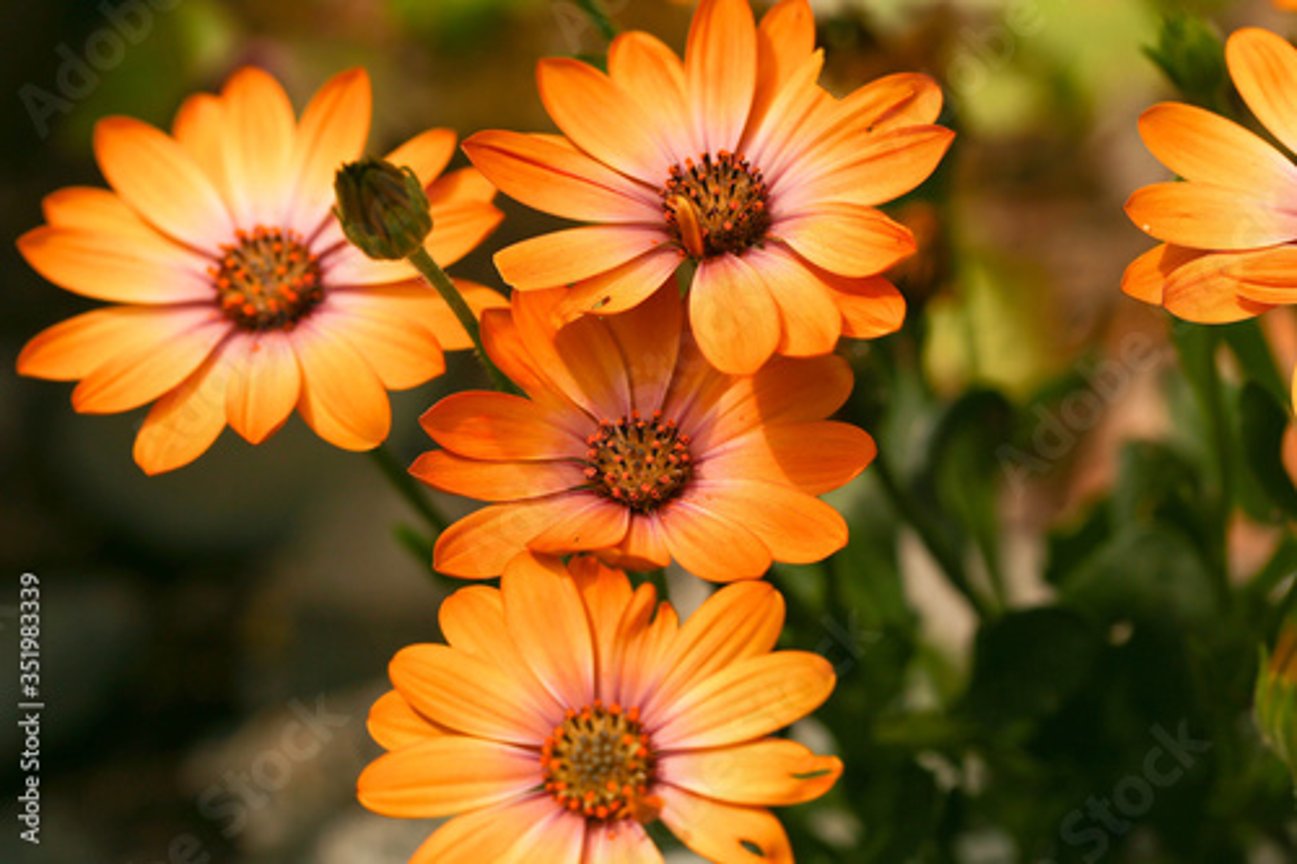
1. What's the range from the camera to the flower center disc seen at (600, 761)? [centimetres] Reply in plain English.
Depth: 23.3 cm.
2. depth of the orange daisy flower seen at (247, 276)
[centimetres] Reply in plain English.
26.7 cm.
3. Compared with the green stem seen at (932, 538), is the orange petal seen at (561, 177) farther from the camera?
nope
